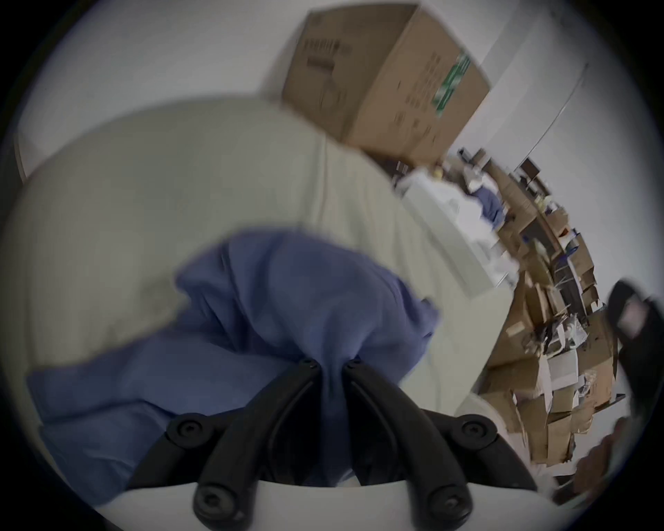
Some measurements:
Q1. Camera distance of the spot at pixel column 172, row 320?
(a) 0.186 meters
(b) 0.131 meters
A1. b

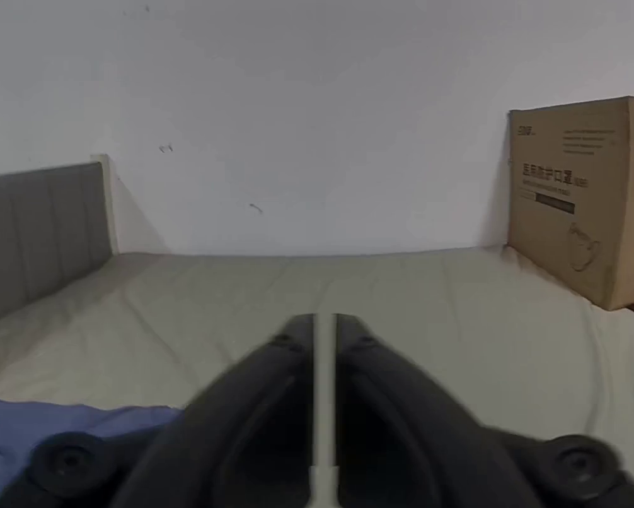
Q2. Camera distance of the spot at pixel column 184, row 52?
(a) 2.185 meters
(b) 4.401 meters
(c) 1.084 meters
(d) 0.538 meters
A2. c

